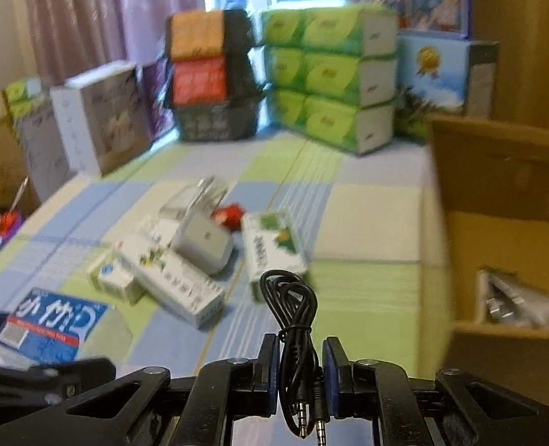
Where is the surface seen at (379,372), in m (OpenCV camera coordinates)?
(0.026, 0.036, 0.087)

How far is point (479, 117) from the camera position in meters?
0.59

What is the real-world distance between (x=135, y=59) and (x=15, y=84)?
22.19 inches

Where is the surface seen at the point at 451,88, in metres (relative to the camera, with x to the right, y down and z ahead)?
(0.280, -0.224, 0.548)

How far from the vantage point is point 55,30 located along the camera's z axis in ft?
5.14

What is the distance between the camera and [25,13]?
1519 millimetres

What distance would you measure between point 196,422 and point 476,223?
1.511 feet

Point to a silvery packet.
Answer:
[526,303]

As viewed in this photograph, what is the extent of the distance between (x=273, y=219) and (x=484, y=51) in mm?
457

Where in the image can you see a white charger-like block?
[204, 240]

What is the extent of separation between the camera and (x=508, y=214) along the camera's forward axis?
1.430 ft

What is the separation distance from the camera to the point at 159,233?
1.471 ft

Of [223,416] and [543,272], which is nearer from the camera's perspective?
[223,416]

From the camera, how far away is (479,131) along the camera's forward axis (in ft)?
1.30

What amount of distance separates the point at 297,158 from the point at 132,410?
596mm

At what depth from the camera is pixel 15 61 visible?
1634 mm

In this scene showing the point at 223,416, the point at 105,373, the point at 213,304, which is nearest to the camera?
the point at 223,416

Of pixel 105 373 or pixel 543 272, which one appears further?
pixel 543 272

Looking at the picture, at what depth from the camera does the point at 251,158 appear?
65.7 centimetres

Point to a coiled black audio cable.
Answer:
[294,308]
